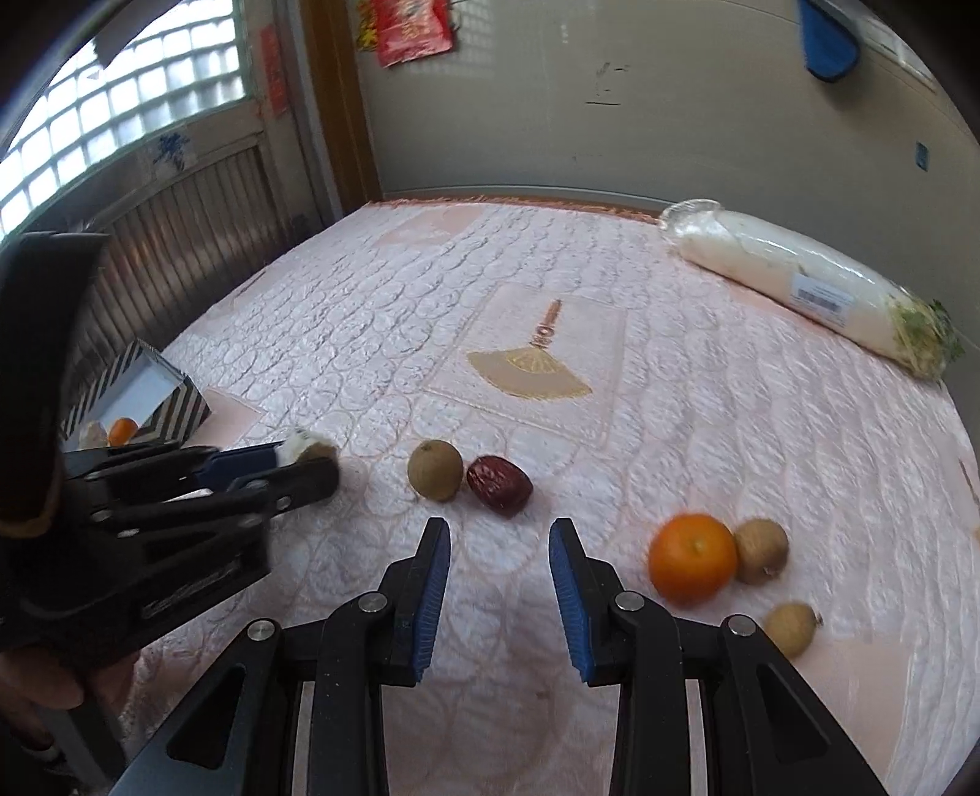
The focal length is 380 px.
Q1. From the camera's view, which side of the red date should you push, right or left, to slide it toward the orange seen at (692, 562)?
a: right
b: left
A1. b

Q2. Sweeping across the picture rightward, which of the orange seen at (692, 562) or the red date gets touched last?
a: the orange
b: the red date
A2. a

